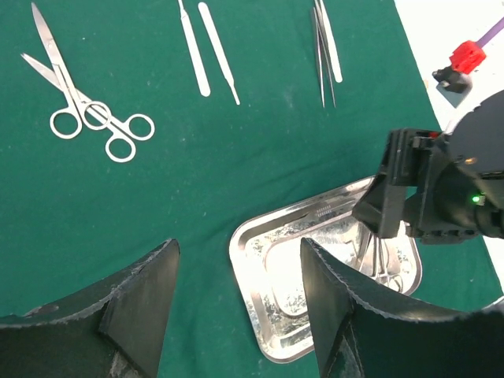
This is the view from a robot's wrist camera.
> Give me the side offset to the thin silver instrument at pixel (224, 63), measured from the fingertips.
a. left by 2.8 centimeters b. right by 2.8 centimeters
a
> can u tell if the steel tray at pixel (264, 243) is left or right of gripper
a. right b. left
a
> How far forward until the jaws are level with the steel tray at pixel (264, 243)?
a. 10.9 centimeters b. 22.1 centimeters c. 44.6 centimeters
a
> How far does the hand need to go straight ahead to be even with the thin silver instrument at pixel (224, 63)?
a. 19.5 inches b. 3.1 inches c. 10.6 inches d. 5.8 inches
c
